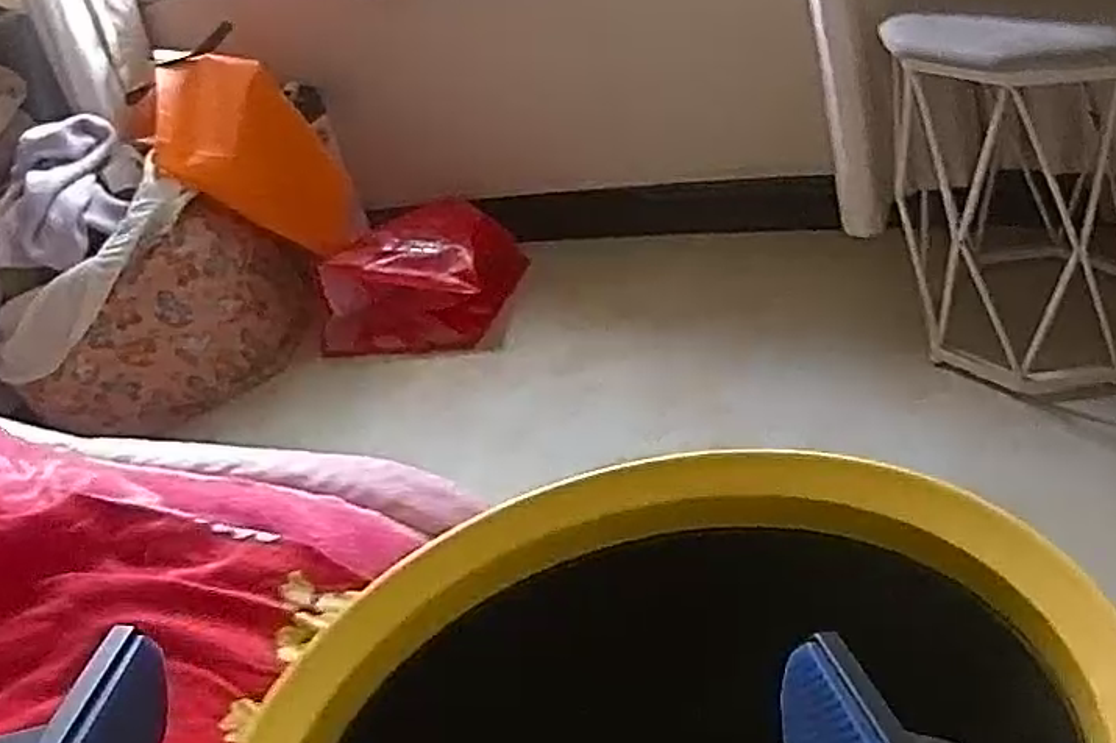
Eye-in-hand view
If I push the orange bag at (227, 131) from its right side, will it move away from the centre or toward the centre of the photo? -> Away from the centre
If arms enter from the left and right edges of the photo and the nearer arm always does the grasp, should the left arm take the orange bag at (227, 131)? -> Yes
